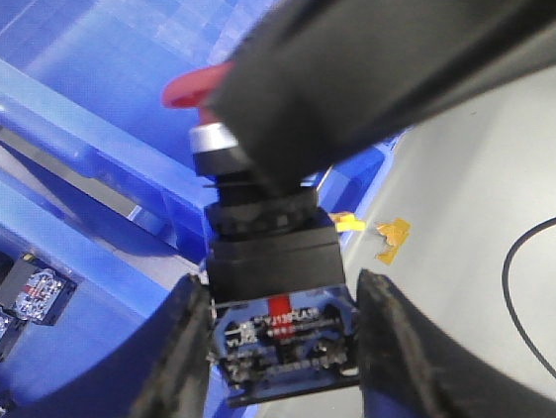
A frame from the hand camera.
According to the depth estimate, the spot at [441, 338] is 9.1 cm from the camera.
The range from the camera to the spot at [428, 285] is 119.3 cm.
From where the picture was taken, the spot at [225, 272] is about 11.9 cm away.
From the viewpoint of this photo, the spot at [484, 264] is 121.4 cm away.
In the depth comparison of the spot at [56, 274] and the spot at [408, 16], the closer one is the spot at [408, 16].
